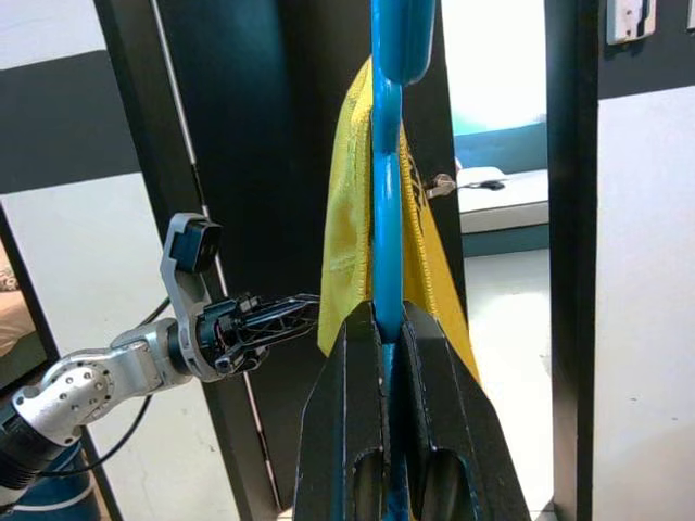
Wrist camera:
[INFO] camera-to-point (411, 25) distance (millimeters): 79
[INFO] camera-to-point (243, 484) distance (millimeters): 999
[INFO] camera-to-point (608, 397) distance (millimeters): 865
